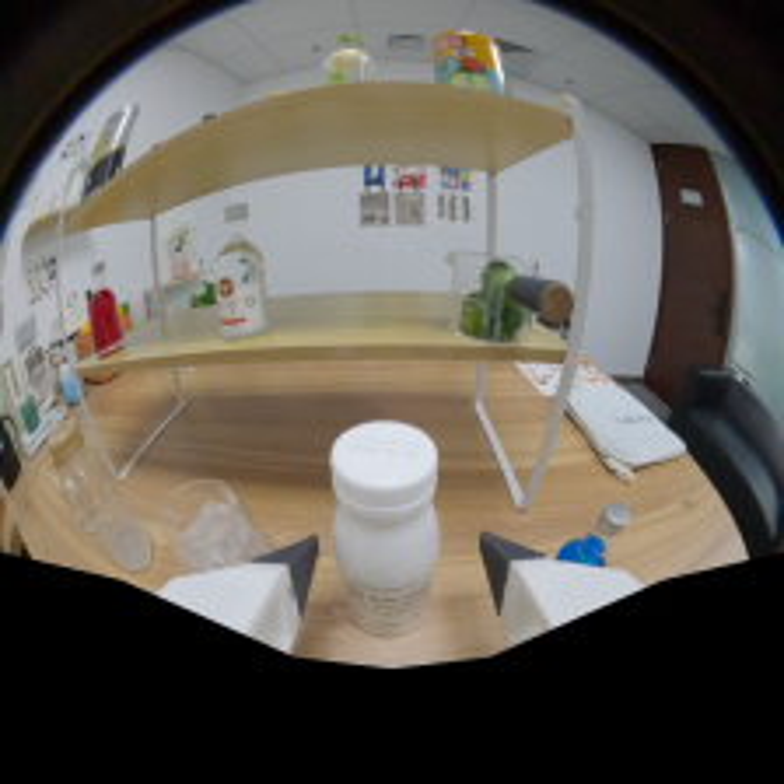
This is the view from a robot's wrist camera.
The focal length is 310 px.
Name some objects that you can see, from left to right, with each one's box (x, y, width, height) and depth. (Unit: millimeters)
1. clear plastic cup: [161, 480, 112, 94], 168 mm
2. white plastic bottle: [217, 203, 53, 137], 171 mm
3. white plastic bottle: [329, 420, 112, 217], 104 mm
4. clear plastic cup: [444, 252, 95, 91], 176 mm
5. glass bottle with cork: [556, 504, 74, 63], 142 mm
6. silver metal cap: [598, 500, 32, 32], 125 mm

